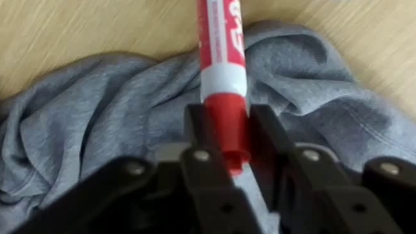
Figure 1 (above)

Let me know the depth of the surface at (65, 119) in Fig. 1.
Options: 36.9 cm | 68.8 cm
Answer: 36.9 cm
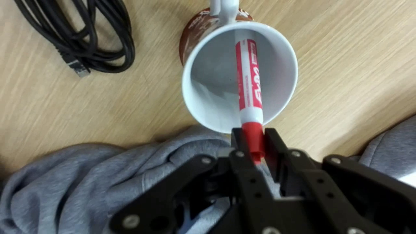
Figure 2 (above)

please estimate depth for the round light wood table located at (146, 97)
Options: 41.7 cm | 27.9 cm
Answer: 27.9 cm
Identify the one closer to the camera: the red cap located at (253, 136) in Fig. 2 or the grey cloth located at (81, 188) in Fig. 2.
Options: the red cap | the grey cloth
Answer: the red cap
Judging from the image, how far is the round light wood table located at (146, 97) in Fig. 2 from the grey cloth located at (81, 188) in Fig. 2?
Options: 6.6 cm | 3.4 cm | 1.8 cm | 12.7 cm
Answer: 12.7 cm
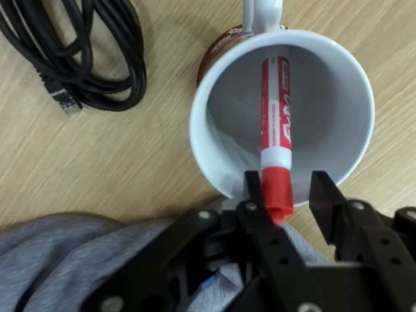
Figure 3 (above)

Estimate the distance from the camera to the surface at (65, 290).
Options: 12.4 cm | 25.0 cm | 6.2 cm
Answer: 25.0 cm
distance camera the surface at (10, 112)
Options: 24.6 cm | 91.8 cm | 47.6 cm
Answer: 24.6 cm
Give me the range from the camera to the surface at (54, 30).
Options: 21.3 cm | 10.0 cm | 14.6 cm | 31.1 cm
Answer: 21.3 cm
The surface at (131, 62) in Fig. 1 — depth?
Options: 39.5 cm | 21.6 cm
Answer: 39.5 cm
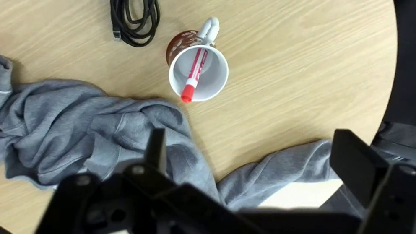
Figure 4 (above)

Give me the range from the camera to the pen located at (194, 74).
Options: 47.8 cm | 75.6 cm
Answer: 47.8 cm
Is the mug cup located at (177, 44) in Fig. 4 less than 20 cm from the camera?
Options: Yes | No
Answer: No
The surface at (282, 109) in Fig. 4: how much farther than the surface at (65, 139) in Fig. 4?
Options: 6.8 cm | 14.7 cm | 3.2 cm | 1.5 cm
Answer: 14.7 cm
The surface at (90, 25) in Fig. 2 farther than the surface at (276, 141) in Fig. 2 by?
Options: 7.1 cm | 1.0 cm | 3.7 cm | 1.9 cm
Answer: 3.7 cm
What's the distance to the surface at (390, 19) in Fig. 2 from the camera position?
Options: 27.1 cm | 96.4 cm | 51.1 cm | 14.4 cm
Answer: 27.1 cm
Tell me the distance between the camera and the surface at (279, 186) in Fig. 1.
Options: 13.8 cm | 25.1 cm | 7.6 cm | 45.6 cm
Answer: 13.8 cm
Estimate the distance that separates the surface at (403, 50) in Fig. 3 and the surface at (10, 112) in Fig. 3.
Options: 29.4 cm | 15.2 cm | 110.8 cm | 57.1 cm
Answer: 29.4 cm
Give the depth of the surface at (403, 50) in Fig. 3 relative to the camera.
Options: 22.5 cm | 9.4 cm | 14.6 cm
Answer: 22.5 cm
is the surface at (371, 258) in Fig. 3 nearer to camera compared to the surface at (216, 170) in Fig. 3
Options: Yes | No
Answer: Yes
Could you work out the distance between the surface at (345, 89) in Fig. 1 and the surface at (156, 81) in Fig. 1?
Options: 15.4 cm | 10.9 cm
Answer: 15.4 cm
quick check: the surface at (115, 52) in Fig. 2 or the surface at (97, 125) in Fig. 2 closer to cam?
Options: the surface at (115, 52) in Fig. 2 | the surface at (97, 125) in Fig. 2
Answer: the surface at (115, 52) in Fig. 2
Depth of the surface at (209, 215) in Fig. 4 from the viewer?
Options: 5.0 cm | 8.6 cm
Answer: 8.6 cm
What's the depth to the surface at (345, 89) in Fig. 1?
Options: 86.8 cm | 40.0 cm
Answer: 40.0 cm
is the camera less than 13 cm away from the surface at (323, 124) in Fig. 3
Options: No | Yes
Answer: No
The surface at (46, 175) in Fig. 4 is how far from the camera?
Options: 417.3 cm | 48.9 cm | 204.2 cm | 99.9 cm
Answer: 48.9 cm
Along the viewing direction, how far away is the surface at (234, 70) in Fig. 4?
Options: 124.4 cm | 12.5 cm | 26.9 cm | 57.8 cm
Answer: 57.8 cm
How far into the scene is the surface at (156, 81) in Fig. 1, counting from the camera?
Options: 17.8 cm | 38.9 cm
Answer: 38.9 cm
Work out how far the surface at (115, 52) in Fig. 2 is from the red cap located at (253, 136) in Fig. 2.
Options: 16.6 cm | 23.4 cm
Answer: 16.6 cm
